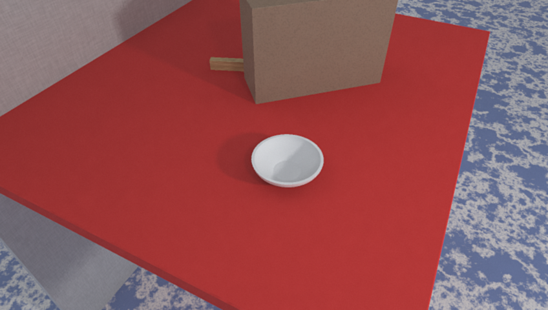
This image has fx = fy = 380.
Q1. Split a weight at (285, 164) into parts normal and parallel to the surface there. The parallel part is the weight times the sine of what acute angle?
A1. 0°

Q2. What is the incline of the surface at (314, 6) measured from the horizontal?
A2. 90°

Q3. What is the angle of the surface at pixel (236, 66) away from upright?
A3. 0°

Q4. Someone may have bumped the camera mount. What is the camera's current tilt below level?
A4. 44°

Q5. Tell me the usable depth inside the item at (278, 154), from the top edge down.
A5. 0.027 m

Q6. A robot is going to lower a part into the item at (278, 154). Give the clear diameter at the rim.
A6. 0.098 m

